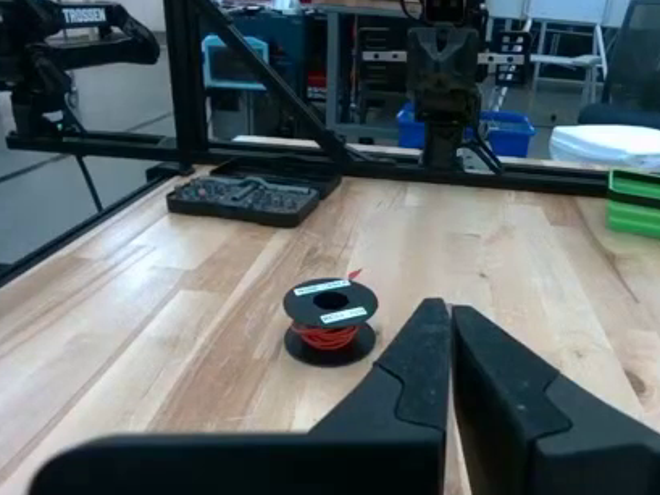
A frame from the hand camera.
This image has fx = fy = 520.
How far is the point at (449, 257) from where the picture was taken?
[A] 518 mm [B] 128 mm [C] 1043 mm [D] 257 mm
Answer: A
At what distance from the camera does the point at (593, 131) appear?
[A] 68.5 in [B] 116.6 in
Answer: A
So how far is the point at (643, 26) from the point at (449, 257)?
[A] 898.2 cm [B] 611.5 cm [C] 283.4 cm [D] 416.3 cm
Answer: C
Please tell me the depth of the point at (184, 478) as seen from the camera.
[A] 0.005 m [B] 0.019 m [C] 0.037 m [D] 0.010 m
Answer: C
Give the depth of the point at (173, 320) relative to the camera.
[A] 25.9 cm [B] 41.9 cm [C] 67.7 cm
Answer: B
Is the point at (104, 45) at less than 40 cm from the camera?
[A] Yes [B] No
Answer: B
